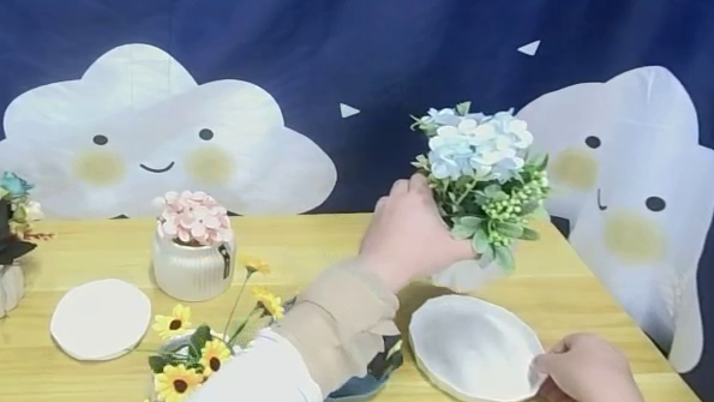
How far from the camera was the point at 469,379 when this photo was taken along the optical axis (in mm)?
651

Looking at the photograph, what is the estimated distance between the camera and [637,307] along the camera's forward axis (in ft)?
2.527

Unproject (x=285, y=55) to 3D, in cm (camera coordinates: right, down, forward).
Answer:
(-8.0, -18.7, 64.0)

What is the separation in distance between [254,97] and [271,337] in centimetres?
35.3

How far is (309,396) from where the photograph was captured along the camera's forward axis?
0.417 m

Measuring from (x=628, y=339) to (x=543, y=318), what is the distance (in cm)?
8.3

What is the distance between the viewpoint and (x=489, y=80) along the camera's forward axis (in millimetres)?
722

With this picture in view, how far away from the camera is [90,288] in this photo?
0.600 metres

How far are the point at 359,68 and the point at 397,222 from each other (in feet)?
0.854

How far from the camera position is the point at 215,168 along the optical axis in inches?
28.65

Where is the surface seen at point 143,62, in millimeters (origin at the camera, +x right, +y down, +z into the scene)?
(-237, -172, 589)

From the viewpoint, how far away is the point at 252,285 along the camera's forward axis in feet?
1.778

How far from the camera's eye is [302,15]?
0.606m

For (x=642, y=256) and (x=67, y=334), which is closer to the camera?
(x=67, y=334)

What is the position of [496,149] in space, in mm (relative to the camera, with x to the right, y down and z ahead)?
(112, -49, 503)

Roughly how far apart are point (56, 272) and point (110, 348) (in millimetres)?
153

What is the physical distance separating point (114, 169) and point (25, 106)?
0.467ft

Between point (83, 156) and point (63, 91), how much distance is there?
10.1 centimetres

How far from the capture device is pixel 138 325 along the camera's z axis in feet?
1.961
